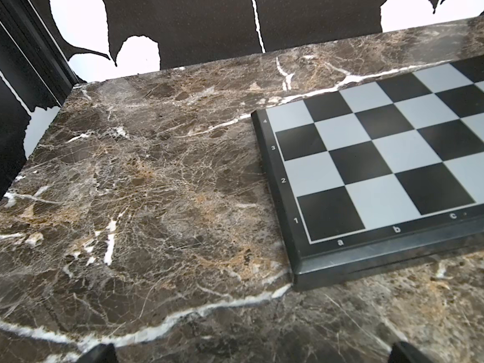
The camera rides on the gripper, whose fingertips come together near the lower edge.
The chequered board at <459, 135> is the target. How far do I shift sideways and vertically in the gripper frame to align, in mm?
It's 142 millimetres right and 37 millimetres up in the gripper's frame.
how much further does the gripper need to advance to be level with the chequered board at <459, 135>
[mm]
Still 121 millimetres.
